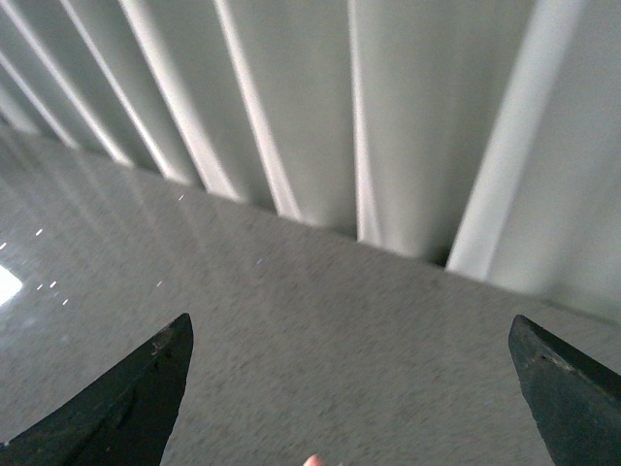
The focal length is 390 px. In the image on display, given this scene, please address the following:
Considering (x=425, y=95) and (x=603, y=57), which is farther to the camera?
(x=425, y=95)

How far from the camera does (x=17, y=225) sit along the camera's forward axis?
0.70m

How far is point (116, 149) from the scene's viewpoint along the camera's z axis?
750 mm

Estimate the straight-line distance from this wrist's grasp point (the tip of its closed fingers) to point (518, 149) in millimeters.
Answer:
273

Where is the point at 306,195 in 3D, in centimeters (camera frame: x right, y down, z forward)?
(-0.7, -5.9, 53.3)

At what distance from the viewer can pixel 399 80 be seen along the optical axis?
326 mm

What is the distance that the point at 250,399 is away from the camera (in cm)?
40.9

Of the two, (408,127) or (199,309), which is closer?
(408,127)

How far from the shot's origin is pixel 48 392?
45.2 centimetres

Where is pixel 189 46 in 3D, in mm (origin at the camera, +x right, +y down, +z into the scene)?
(-141, -222, 443)

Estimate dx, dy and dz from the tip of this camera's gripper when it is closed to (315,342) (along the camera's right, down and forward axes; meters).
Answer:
(-0.003, 0.097, 0.343)

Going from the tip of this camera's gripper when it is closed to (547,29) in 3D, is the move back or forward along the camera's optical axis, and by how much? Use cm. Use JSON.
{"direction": "forward", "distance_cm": 13.4}

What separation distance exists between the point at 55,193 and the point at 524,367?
2.834ft

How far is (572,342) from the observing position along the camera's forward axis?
0.39 metres

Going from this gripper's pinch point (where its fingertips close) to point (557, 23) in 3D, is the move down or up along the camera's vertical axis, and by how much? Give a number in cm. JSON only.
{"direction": "up", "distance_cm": 15.1}

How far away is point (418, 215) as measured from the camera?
45.4 cm

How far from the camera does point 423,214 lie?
0.45 meters

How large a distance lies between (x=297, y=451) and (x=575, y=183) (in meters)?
0.35

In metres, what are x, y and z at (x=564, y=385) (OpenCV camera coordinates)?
(0.052, 0.030, 0.079)

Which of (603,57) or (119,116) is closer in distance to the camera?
(603,57)

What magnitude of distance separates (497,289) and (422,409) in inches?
6.66

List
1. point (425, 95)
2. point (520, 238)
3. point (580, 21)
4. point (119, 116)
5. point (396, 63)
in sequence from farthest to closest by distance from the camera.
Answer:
point (119, 116)
point (520, 238)
point (425, 95)
point (396, 63)
point (580, 21)

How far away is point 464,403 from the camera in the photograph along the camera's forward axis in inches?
14.66

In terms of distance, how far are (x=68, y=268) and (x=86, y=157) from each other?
334mm

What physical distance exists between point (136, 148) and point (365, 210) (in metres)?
0.49

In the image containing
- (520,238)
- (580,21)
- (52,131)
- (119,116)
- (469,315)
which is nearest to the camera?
(580,21)

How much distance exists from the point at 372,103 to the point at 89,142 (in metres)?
0.71
